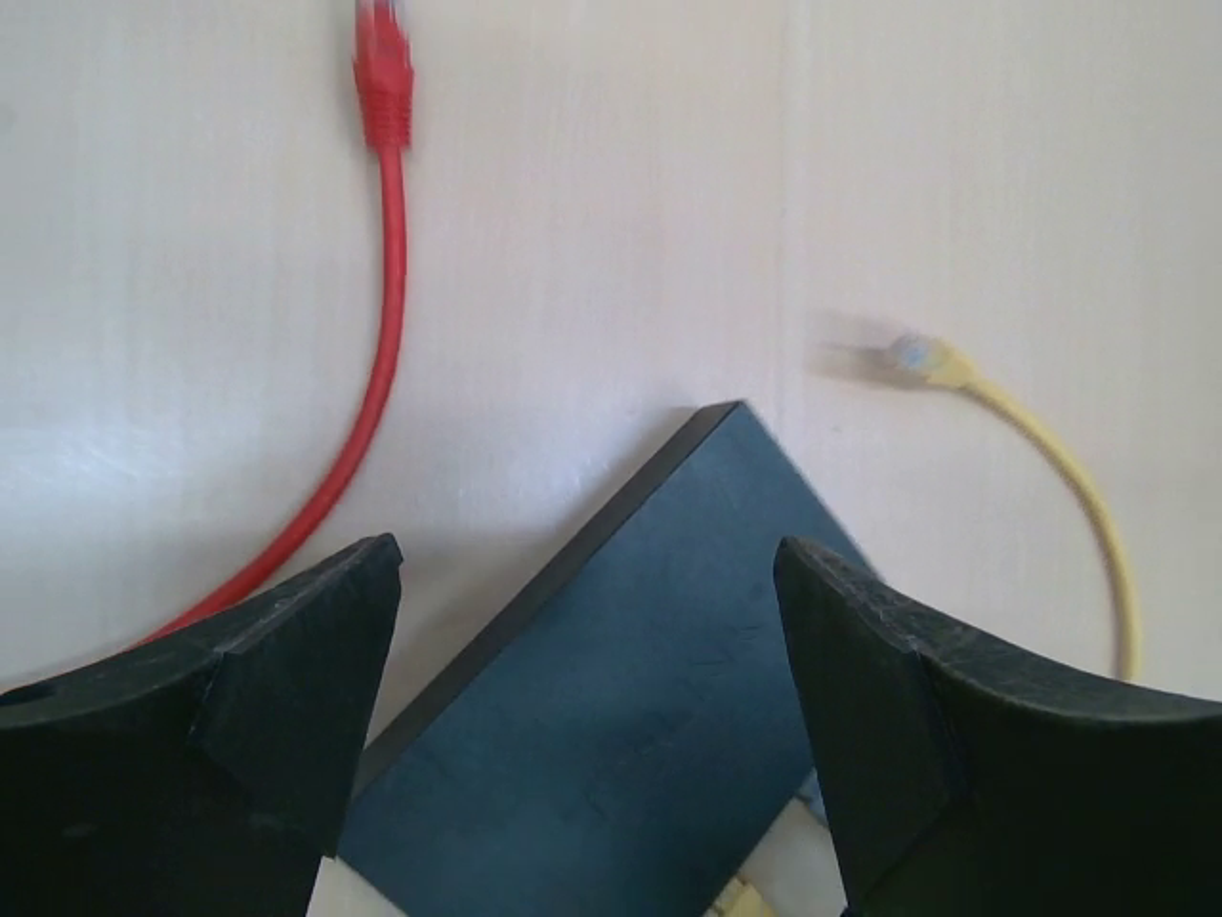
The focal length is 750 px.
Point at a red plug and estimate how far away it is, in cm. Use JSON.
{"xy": [384, 71], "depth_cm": 18.7}
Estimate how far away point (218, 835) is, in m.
0.085
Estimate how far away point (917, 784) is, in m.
0.084
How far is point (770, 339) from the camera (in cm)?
24.4
